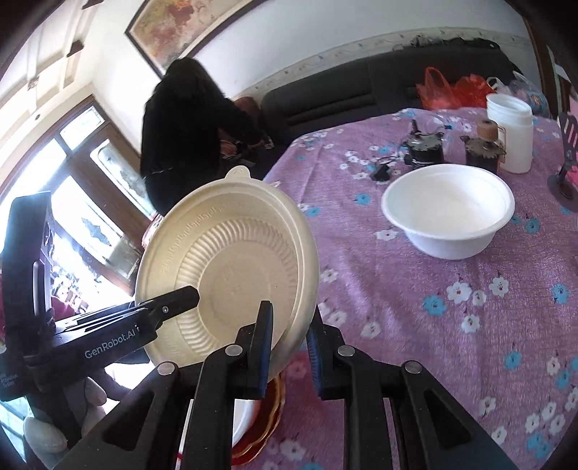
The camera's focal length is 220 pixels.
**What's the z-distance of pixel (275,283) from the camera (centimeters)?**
The range from the camera to pixel (275,283) is 15.2 cm.

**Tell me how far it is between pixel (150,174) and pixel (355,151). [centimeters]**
As the crow flies, pixel (150,174) to pixel (355,151) is 93.7 cm.

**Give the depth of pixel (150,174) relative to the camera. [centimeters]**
In this image, the depth of pixel (150,174) is roughly 88.2 cm.

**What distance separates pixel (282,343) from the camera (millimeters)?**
Looking through the camera, pixel (282,343) is about 98 mm away.

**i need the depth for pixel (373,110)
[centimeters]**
Seen from the camera, pixel (373,110) lies at a depth of 103.1 cm.

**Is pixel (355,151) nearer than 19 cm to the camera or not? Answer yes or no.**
no

